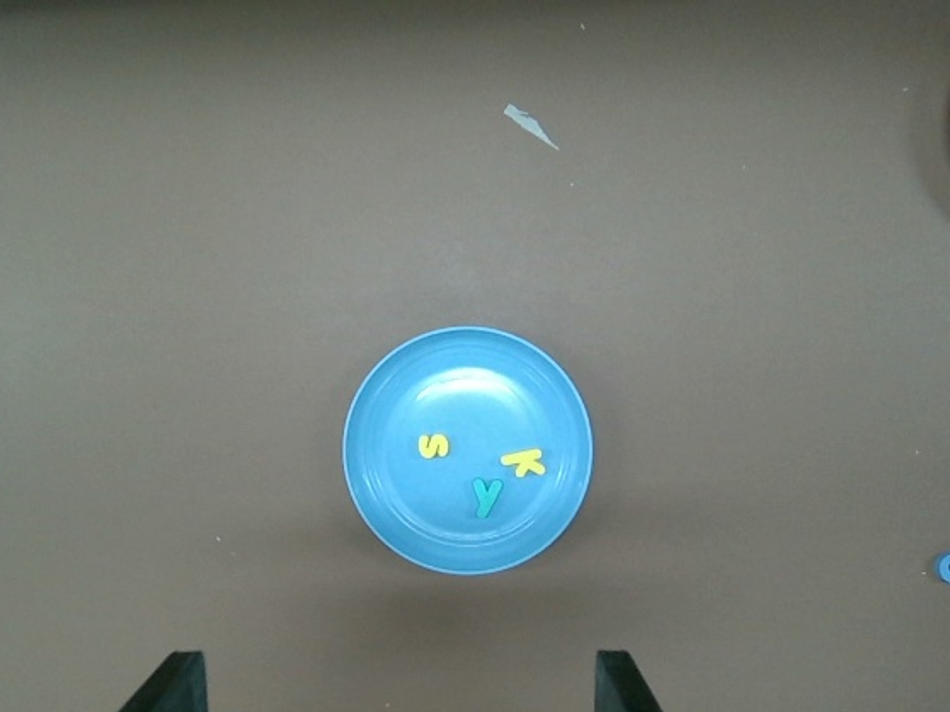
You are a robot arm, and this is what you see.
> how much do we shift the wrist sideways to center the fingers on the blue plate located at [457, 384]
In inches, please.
Estimate: 0.8in right.
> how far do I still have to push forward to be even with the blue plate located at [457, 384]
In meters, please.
Still 0.381m.
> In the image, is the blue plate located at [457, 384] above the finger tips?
Yes.
